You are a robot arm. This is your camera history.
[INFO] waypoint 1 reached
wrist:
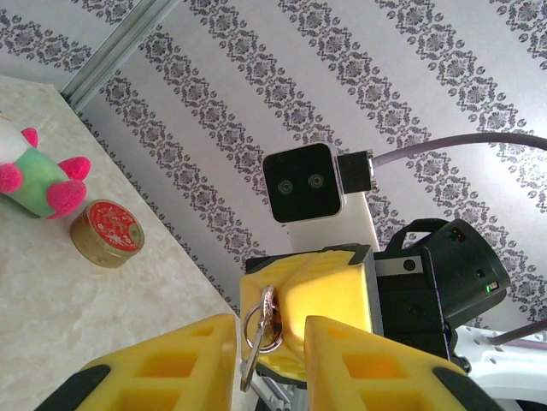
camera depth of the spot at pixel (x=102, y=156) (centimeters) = 65.8
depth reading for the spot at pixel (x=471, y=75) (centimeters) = 59.7
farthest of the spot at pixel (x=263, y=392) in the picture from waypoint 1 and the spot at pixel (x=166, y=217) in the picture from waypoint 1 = spot at pixel (x=166, y=217) in the picture from waypoint 1
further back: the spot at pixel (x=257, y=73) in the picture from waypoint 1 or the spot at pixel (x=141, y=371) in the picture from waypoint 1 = spot at pixel (x=257, y=73) in the picture from waypoint 1
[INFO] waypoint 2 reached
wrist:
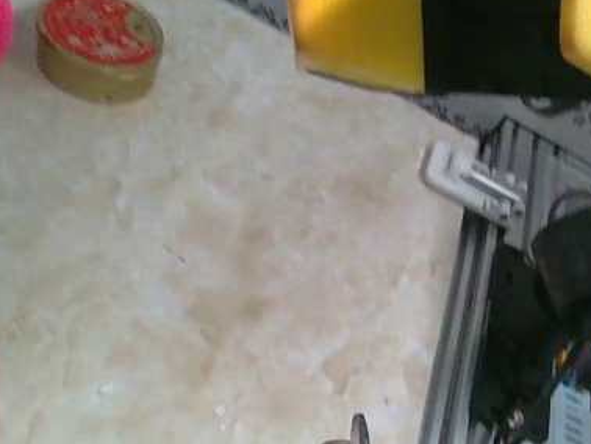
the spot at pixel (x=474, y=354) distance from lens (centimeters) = 50.7
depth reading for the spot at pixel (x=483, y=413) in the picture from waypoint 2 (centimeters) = 46.6
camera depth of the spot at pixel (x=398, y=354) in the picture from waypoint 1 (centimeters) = 6.9
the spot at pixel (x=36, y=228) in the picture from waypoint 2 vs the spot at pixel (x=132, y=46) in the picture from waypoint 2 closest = spot at pixel (x=36, y=228) in the picture from waypoint 2
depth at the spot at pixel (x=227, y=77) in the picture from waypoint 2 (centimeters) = 61.6
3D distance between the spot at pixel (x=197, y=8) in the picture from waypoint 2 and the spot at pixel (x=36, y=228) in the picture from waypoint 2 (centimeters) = 32.0
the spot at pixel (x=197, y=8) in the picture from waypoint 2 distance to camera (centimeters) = 66.4
